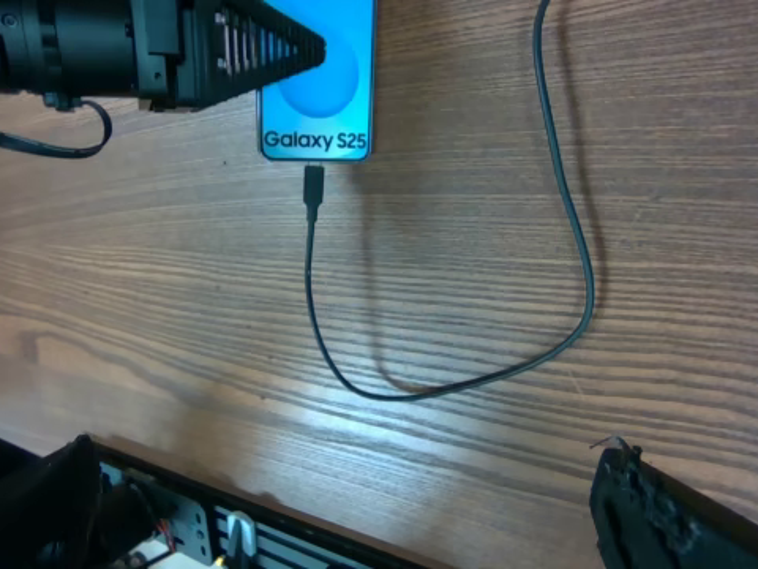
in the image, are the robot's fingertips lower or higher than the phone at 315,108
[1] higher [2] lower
2
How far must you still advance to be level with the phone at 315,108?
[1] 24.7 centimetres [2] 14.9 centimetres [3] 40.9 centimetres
1
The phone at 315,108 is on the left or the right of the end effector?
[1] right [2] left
2
